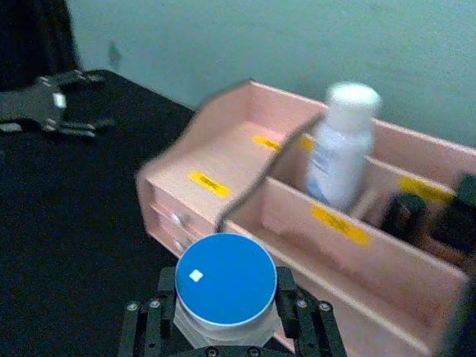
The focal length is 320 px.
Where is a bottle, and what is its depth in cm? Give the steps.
Pixel: (343, 136)
Edges: (325, 203), (360, 83)
Size in the image = sqrt((360 - 325)^2 + (203 - 83)^2) = 125 px
Actual size: about 10.0 cm
Distance from the camera = focal length * actual size / size in the image = 320 * 10.0 / 125 = 25.6 cm
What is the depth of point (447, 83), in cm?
32.6
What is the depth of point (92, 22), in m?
0.81
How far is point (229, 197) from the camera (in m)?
0.31
